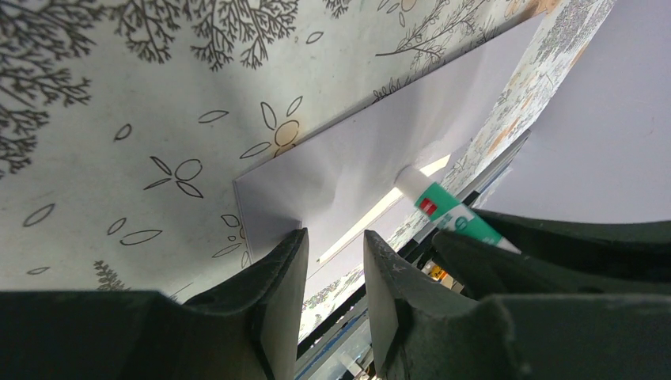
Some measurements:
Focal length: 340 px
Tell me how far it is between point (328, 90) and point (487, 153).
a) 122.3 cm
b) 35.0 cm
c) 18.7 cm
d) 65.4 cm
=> b) 35.0 cm
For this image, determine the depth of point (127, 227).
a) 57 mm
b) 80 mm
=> b) 80 mm
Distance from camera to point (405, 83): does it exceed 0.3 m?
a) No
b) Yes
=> a) No
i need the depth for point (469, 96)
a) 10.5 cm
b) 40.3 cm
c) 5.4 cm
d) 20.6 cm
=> d) 20.6 cm
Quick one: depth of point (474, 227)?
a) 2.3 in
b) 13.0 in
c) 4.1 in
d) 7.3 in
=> d) 7.3 in
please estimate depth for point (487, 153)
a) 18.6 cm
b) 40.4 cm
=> b) 40.4 cm
